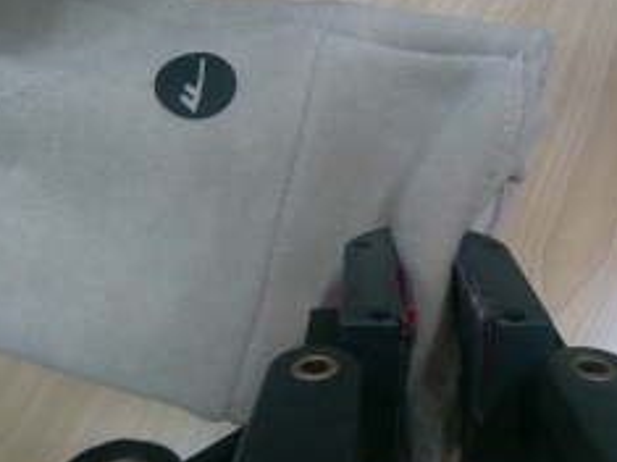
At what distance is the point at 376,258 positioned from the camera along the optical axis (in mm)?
96

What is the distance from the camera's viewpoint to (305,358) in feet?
0.240

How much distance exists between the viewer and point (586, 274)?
20.0cm

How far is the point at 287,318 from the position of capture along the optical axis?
122 millimetres

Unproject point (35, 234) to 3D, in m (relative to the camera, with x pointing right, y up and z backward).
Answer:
(-0.062, -0.001, -0.138)

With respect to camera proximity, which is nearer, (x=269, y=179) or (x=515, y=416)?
(x=515, y=416)

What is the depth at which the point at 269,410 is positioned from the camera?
63mm

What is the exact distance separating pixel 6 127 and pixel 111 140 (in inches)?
1.00

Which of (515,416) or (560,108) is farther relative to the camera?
(560,108)

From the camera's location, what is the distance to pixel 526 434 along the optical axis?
7.4 centimetres

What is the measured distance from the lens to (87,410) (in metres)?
0.229

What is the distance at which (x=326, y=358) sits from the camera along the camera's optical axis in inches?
2.86

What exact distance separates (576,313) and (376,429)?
0.484 ft

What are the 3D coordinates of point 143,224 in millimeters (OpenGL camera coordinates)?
(-39, 1, -140)

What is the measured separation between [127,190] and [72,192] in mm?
13

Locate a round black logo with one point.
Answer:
(192, 85)
